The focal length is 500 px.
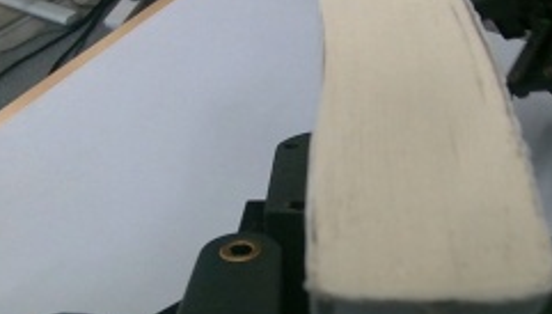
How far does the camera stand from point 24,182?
0.41m

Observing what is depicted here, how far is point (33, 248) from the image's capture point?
366 millimetres

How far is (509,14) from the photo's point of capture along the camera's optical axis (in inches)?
13.58

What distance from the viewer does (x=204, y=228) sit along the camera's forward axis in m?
0.36

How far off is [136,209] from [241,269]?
0.32 metres

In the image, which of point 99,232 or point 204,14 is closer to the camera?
point 99,232

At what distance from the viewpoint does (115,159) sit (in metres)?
0.42

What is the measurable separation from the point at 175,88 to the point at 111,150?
8.9 centimetres

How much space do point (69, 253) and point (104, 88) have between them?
0.610 feet

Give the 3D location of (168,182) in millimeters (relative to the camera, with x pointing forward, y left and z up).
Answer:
(398, 82, -20)

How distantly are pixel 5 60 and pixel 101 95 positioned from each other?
1461 mm

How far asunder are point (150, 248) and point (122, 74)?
21.4cm

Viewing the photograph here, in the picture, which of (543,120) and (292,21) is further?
(292,21)

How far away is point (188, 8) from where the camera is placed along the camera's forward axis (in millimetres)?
582

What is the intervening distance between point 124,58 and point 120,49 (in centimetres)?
2.0

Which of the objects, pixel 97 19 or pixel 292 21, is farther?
pixel 97 19

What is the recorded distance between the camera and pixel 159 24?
0.56 m

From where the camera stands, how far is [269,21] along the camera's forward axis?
21.61 inches

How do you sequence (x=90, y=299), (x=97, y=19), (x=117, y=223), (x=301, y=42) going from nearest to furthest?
1. (x=90, y=299)
2. (x=117, y=223)
3. (x=301, y=42)
4. (x=97, y=19)

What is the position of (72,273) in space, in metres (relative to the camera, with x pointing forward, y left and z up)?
(0.347, 0.136, -0.079)

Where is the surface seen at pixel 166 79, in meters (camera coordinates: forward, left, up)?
(0.492, 0.103, 0.073)

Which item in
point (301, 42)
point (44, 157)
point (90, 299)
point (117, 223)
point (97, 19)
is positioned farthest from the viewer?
point (97, 19)

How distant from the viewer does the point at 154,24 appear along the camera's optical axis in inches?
22.19
